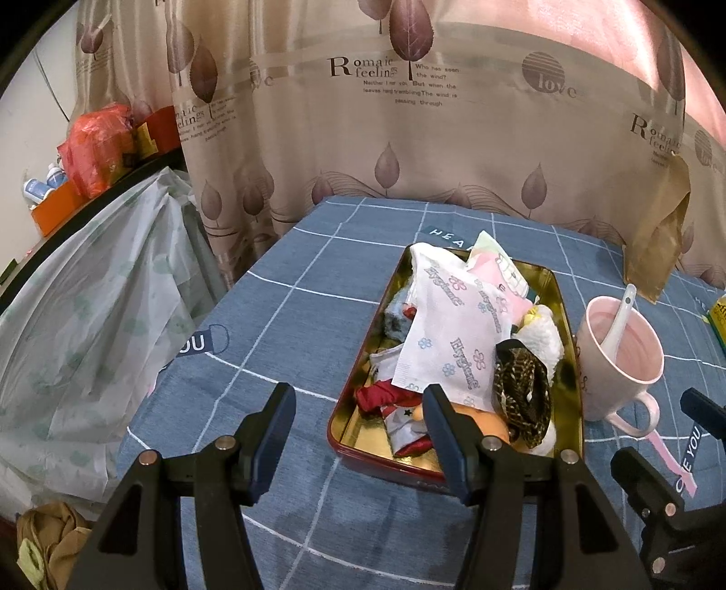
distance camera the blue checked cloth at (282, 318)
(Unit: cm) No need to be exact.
30 cm

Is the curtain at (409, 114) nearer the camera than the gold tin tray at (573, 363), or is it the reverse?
the gold tin tray

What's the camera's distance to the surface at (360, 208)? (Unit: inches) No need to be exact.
19 in

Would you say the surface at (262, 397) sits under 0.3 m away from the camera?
yes

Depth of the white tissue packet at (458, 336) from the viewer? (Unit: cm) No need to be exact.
16 cm

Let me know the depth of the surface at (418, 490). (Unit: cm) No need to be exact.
17 cm

